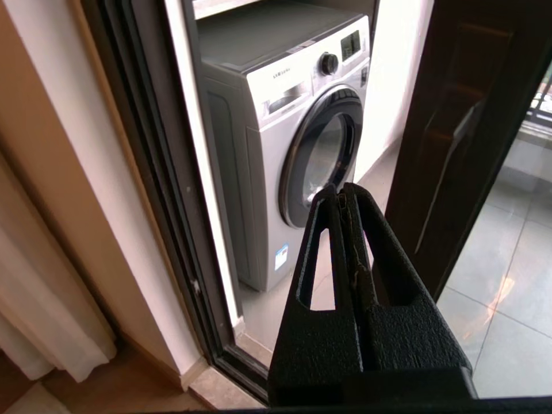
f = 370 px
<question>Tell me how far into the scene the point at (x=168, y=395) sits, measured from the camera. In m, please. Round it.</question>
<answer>1.13</answer>
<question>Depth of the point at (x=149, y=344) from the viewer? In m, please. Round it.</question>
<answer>1.10</answer>
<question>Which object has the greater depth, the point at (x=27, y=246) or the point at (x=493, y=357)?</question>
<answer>point at (x=493, y=357)</answer>
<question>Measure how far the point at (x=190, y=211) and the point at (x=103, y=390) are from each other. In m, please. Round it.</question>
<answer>0.74</answer>
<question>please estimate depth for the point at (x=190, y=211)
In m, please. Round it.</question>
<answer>0.81</answer>
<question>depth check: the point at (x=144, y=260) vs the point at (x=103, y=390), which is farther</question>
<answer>point at (x=103, y=390)</answer>
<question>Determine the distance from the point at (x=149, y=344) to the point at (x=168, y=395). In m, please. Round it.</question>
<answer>0.18</answer>
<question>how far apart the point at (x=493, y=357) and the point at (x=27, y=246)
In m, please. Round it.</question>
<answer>1.40</answer>
